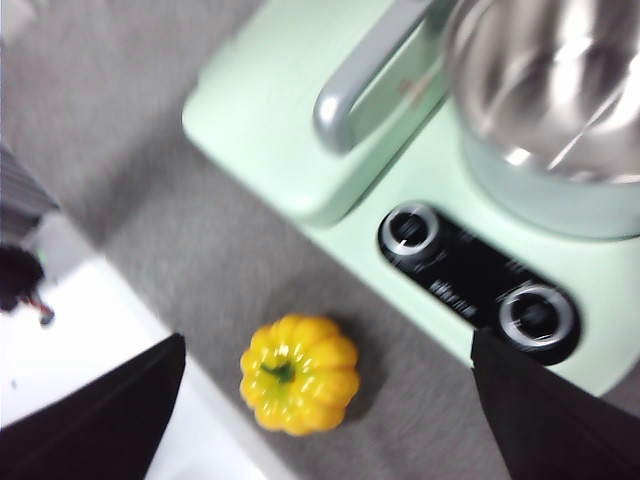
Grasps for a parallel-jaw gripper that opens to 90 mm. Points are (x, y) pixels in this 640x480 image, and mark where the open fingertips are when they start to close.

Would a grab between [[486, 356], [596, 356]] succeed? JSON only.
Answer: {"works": false, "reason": "slips"}

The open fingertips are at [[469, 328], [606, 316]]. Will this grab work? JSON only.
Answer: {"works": true}

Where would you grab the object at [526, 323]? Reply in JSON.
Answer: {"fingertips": [[485, 296], [588, 342]]}

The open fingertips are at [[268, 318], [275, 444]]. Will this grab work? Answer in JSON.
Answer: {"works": true}

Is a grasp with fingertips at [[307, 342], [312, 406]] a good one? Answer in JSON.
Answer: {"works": false, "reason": "too_narrow"}

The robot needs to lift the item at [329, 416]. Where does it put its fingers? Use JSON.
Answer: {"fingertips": [[295, 439], [314, 311]]}

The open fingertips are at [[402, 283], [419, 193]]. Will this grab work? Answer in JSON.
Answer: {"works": false, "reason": "blocked"}

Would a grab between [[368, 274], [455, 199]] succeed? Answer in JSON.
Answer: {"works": false, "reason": "blocked"}

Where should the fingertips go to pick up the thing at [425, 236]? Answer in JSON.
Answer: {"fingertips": [[377, 199], [450, 279]]}

